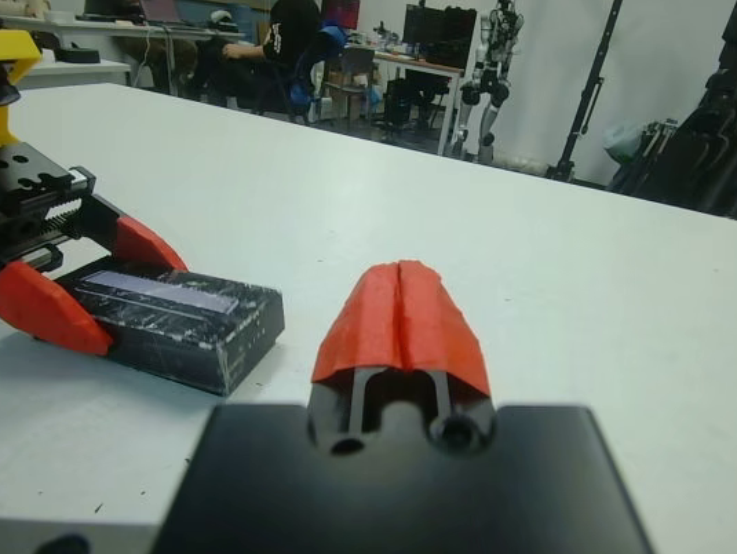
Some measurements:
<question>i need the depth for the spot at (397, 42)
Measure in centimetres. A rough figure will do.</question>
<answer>approximately 344cm</answer>
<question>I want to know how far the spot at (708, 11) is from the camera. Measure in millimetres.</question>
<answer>approximately 2349mm</answer>
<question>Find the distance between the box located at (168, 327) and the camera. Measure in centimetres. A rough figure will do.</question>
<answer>approximately 19cm</answer>
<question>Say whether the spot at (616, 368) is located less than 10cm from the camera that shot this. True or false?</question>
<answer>false</answer>
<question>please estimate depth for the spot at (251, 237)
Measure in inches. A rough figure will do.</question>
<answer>approximately 13in</answer>
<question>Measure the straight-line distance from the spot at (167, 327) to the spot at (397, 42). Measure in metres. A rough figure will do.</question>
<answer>approximately 3.78m</answer>
